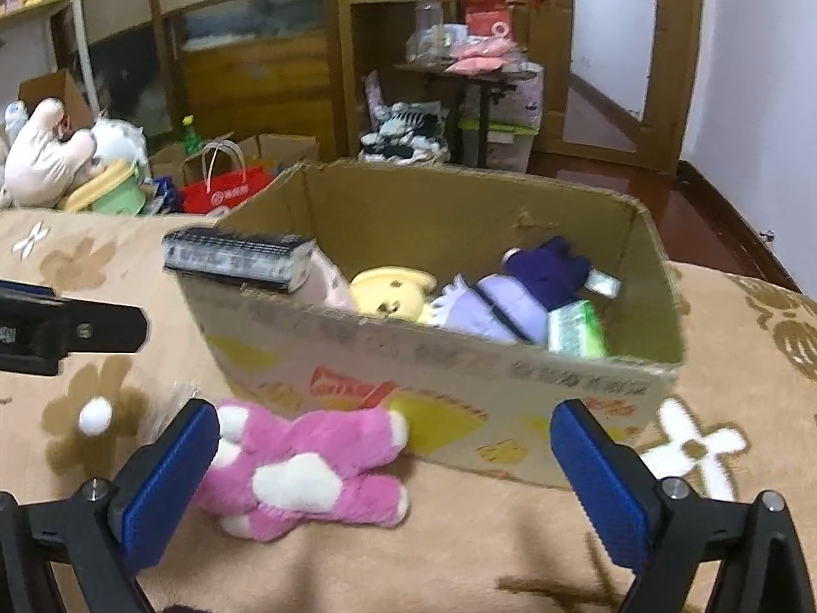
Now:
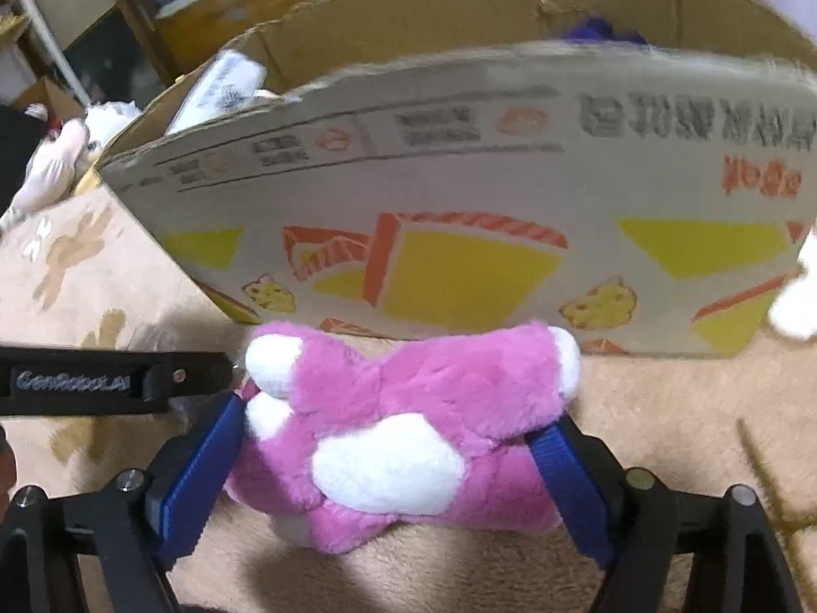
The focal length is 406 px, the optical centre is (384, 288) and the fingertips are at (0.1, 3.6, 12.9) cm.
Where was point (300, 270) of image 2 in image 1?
[315, 390]
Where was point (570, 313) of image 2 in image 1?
[484, 452]
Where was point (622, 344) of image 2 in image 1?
[514, 474]
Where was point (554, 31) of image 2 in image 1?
[525, 239]
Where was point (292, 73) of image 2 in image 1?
[319, 210]
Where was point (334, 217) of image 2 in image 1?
[356, 373]
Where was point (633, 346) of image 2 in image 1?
[521, 477]
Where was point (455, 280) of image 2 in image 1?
[417, 422]
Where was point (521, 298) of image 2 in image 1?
[454, 438]
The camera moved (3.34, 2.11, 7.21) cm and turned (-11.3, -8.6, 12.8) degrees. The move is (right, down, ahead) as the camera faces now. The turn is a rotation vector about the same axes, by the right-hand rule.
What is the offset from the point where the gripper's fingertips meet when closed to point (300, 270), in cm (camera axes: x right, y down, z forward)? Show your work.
Same point in image 1: (315, 390)
Lens distortion: small
Without the rotation = (315, 390) rotated by (11.3, 8.6, -12.8) degrees = (392, 313)
Disparity in x = 392 - 300 = 92 px
Pixels from centre = 392 - 384 = 8 px
Depth = (focal length * move right - pixels from centre * move ahead) / disparity = (406 * 3.34 - 8 * 7.21) / 92 = (1356.04 - 57.68) / 92 = 1298.36 / 92 = 14.1 cm
Right of the camera = (x - centre x) * depth / focal length = (300 - 384) * 14.1 / 406 = -2.9 cm
Down from the camera = (y - centre y) * depth / focal length = (270 - 288) * 14.1 / 406 = -0.6 cm
From the fingertips = (right, down, depth) - fingertips = (-2.9, -0.6, 14.1) - (0.1, 3.6, 12.9) = (-3.0, -4.2, 1.2) cm
Between the fingers? no
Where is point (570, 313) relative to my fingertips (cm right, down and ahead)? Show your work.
Same point in image 1: (484, 452)
Lens distortion: too large to triangulate
Depth ≈ 11.5 cm
Right of the camera ≈ 5.7 cm
Down from the camera ≈ 0.8 cm
From the fingertips = (right, down, depth) - fingertips = (5.7, 0.8, 11.5) - (0.1, 3.6, 12.9) = (5.6, -2.8, -1.4) cm
Between the fingers? no
